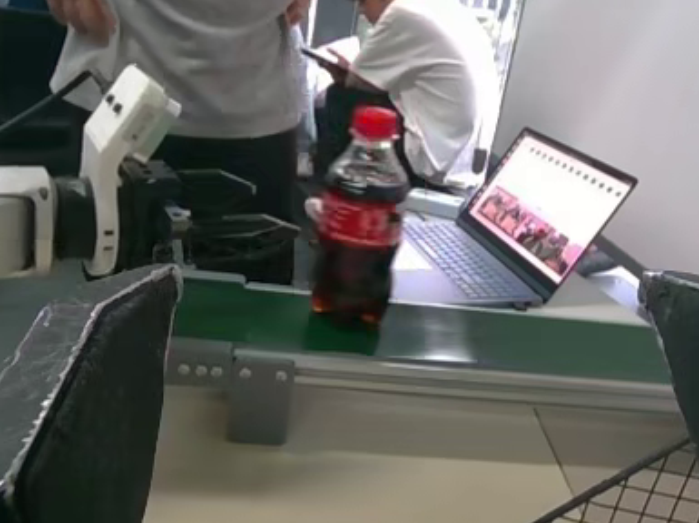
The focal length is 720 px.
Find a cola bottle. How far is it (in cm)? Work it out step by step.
Location: (360, 227)
Edges: (344, 322), (380, 107)
Apparent size = √((380 - 344)² + (322 - 107)²) = 218 px
Physical size ≈ 16.2 cm
Distance from the camera = focal length · physical size / apparent size = 720 · 16.2 / 218 = 53.5 cm
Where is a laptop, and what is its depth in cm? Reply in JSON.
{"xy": [518, 238], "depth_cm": 125.2}
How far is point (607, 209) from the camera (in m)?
1.125
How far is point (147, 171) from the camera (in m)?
0.437
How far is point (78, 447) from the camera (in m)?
0.067
